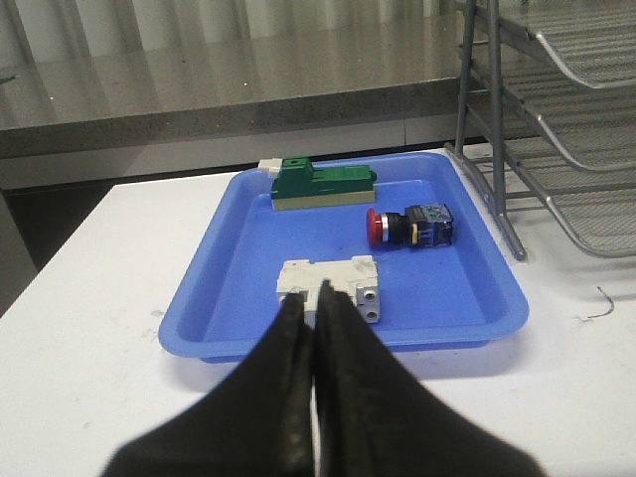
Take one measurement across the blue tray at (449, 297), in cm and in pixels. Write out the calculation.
Real span ≈ 26.0 cm
Opposite edges: (189, 264), (496, 246)
Span in the image = sqrt((496 - 189)^2 + (264 - 246)^2) = 308 px
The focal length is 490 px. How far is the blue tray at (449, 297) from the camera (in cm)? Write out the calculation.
Distance from the camera = focal length * real span / span in the image = 490 * 26.0 / 308 = 41.4 cm
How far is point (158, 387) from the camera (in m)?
0.347
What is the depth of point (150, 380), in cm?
35.4
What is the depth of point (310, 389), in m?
0.089
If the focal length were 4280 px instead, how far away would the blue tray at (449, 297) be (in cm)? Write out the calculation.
Distance from the camera = focal length * real span / span in the image = 4280 * 26.0 / 308 = 361.3 cm
